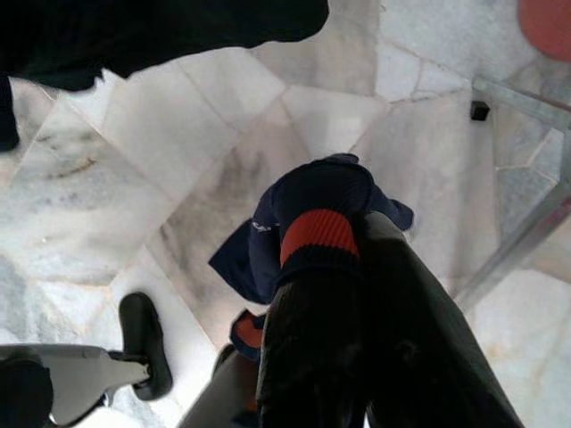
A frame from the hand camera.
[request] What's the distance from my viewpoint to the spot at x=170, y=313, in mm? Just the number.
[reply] 671
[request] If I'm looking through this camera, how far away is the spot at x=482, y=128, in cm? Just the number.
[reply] 62.4
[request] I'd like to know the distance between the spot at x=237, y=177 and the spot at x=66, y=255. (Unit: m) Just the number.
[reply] 0.377
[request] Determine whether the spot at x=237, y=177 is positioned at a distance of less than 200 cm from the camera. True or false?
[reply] true
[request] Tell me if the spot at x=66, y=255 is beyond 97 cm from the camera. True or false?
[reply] false
